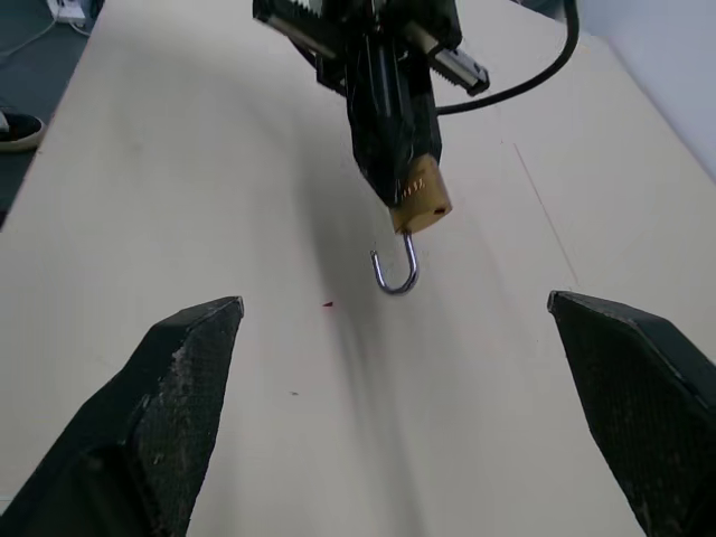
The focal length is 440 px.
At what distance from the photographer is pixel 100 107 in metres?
0.269

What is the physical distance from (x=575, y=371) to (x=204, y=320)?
0.075 metres

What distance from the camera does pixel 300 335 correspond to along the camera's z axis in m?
0.232

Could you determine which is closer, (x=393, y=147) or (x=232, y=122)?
(x=393, y=147)

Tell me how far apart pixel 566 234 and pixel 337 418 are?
274 mm

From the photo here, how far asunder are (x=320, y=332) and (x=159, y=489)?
175 mm

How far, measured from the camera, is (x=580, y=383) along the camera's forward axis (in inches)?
3.53

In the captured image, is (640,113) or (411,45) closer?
(411,45)

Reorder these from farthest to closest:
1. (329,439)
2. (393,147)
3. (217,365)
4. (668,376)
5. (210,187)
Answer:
(210,187)
(329,439)
(393,147)
(217,365)
(668,376)

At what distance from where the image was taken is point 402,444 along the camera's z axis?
0.720ft

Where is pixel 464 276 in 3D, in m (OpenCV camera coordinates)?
(0.077, 0.006, 0.301)

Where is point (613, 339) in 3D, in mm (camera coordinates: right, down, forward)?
(46, 13, 77)

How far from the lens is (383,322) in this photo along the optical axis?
25.5cm

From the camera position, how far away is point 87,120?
261mm

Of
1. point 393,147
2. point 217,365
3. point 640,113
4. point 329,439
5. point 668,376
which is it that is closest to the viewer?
point 668,376

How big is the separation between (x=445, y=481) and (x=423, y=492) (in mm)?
14

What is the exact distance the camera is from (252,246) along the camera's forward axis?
25.1 centimetres

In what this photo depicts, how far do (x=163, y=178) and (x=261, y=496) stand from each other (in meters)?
0.179

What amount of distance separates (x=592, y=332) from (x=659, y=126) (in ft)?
2.235

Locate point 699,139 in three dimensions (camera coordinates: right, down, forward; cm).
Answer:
(45.7, -17.0, 57.4)

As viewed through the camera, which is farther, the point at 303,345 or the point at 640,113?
the point at 640,113

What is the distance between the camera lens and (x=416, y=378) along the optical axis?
9.58 inches

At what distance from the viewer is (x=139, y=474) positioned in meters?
0.058
